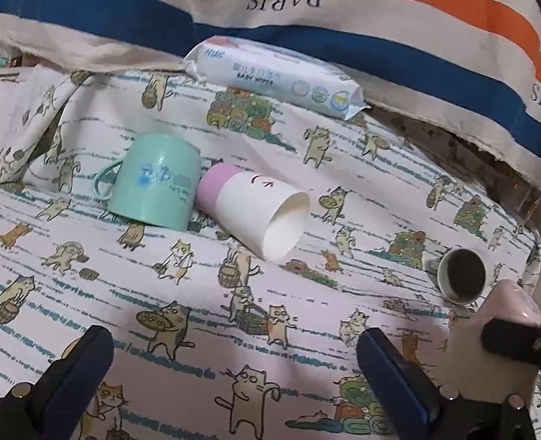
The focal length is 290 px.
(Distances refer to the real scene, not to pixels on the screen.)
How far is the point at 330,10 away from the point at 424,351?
0.427 metres

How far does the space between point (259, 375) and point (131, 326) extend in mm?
92

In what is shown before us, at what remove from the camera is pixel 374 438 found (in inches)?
5.65

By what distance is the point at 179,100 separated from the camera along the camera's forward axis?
0.291 m

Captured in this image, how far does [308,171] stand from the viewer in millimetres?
354

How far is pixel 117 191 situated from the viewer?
0.253m

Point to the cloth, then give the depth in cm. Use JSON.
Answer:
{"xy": [211, 307], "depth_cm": 20.9}

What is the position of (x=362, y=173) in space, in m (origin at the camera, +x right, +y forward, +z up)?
(0.118, 0.352, 0.059)

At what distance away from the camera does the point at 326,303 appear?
0.788 ft

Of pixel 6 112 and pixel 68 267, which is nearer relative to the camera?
pixel 68 267

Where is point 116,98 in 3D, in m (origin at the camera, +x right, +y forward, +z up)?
(-0.173, 0.282, 0.147)

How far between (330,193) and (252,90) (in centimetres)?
16.0

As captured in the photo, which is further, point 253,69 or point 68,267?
point 253,69

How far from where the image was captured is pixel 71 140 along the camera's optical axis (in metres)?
0.278

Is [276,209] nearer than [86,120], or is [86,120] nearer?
[276,209]

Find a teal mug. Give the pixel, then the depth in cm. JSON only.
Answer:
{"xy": [157, 182], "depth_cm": 25.3}

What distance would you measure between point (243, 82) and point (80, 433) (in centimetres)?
33.7

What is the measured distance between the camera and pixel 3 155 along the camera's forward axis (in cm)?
23.7

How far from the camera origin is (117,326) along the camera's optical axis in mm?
163
